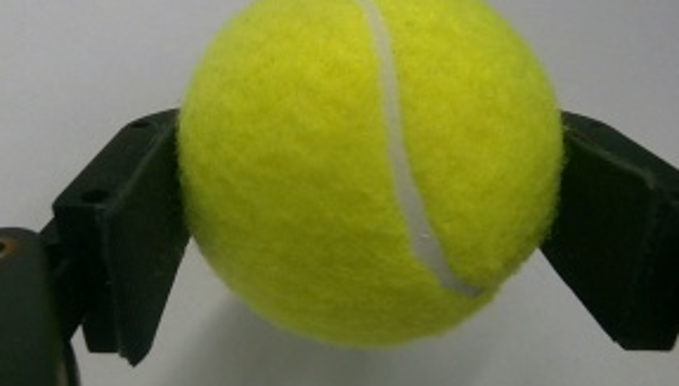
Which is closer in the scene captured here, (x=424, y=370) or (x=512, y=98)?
(x=512, y=98)

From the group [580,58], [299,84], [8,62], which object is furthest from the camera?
[580,58]

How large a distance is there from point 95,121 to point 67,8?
0.058 metres

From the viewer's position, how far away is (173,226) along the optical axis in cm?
9.1

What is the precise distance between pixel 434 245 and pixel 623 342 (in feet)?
0.141

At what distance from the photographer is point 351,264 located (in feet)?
0.205

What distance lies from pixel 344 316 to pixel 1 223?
127mm

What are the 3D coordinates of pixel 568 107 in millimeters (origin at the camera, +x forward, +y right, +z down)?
(202, 89, -33)

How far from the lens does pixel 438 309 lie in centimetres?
6.9

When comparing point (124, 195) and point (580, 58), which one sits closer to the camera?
point (124, 195)

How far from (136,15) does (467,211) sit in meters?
0.179

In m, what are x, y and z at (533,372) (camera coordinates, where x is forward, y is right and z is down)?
(0.146, 0.055, 0.051)

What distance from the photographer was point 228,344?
0.138 metres

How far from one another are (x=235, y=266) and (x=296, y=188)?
0.057 ft

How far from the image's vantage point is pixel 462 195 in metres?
0.061

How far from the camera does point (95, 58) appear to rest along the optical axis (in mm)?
183

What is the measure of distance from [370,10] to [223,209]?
0.031 meters

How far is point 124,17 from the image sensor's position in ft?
0.640

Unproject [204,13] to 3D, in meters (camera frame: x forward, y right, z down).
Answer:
(0.202, -0.054, -0.071)

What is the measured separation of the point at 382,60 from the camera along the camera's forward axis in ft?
0.195

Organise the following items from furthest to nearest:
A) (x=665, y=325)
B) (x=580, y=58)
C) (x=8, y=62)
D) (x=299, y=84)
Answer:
1. (x=580, y=58)
2. (x=8, y=62)
3. (x=665, y=325)
4. (x=299, y=84)

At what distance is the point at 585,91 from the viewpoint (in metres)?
0.208

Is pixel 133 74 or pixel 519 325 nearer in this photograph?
pixel 519 325
